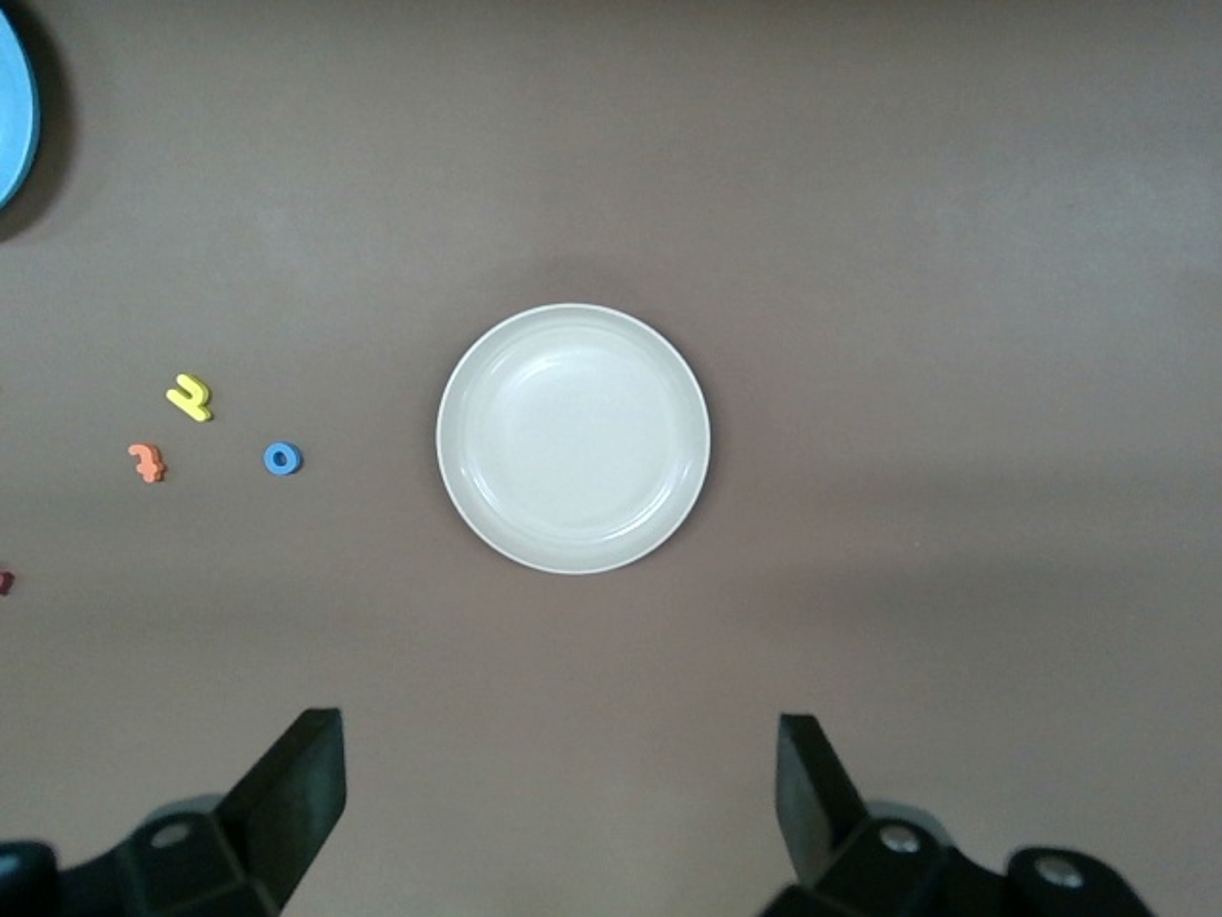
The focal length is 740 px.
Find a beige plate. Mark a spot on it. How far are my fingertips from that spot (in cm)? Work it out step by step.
Where the fingertips would meet: pixel (567, 730), depth ≈ 16.4 cm
Beige plate: pixel (573, 440), depth ≈ 55.5 cm
Forward = object depth − fingertip depth = 55.5 − 16.4 = 39.1 cm
Right of the fingertips ≈ -2.1 cm
Down from the fingertips ≈ -7.6 cm
Total distance = √(forward² + right² + down²) = √(39.1² + (-2.1)² + (-7.6)²) = 39.9 cm
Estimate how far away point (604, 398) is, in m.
0.55
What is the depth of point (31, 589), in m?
0.60
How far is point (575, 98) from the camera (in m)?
0.52
